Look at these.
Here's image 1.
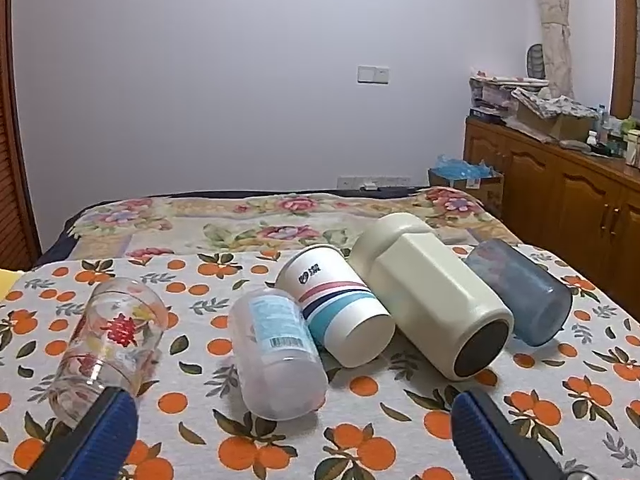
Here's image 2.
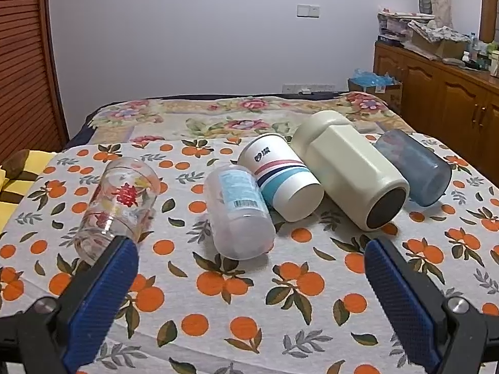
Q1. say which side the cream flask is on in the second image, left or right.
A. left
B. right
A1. B.

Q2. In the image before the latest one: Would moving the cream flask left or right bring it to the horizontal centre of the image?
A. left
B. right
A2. A.

